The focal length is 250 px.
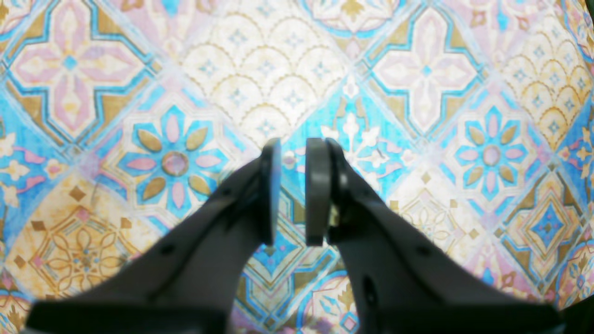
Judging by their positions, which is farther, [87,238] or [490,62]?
[490,62]

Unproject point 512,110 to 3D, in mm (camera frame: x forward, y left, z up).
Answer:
(205, -173, 49)

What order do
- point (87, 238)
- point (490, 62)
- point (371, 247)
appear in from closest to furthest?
1. point (371, 247)
2. point (87, 238)
3. point (490, 62)

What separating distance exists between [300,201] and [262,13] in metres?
0.134

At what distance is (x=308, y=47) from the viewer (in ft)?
0.581

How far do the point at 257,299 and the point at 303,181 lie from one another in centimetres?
9.4

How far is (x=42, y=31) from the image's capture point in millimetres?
154

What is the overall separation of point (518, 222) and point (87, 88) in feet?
1.126

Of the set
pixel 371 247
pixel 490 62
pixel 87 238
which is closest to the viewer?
pixel 371 247

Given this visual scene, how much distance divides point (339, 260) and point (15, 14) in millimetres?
269

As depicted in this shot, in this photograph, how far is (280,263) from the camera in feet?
0.616

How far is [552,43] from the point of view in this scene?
206mm

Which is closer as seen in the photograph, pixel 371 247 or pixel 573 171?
pixel 371 247

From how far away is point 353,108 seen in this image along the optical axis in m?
0.185

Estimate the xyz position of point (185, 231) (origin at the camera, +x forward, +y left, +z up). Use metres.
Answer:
(0.068, 0.031, -0.017)

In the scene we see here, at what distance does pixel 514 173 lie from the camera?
0.210 m

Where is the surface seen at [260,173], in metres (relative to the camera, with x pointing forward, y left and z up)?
(0.093, 0.015, -0.001)

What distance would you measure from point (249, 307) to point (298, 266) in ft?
0.153

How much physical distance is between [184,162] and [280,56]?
0.099 meters

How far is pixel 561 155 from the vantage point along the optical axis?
8.51 inches

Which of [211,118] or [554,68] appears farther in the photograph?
[554,68]

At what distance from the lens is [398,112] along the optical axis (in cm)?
19.0

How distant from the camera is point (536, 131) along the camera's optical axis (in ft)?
0.690
